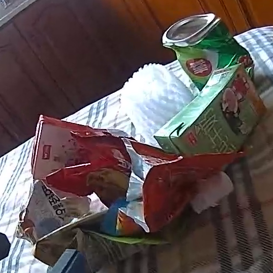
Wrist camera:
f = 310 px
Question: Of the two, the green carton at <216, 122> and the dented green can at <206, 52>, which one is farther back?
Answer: The dented green can.

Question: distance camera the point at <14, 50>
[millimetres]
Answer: 1399 mm.

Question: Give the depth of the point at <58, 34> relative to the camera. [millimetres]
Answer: 1473 mm.

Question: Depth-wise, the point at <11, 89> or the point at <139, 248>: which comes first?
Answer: The point at <139, 248>.

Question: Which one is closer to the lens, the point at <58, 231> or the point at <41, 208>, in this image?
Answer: The point at <58, 231>.

